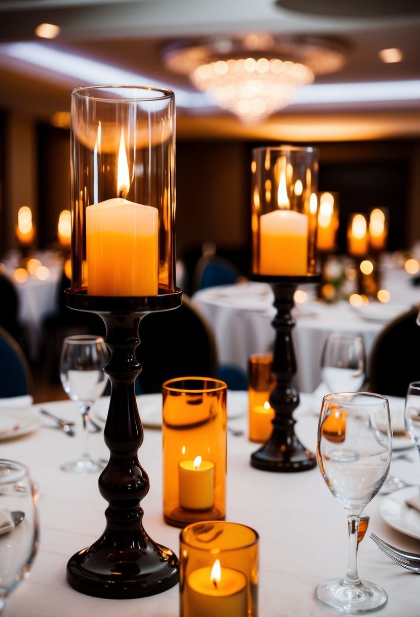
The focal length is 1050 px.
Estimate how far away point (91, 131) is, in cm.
103.5
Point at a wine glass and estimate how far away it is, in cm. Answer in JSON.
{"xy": [83, 386], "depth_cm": 138.1}
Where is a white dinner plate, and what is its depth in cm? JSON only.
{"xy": [155, 407], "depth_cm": 158.6}
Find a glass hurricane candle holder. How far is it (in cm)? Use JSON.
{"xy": [121, 300], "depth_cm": 99.6}
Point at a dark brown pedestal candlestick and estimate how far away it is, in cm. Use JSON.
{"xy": [122, 469], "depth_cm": 104.2}
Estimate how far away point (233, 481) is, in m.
1.300
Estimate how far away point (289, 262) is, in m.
1.405
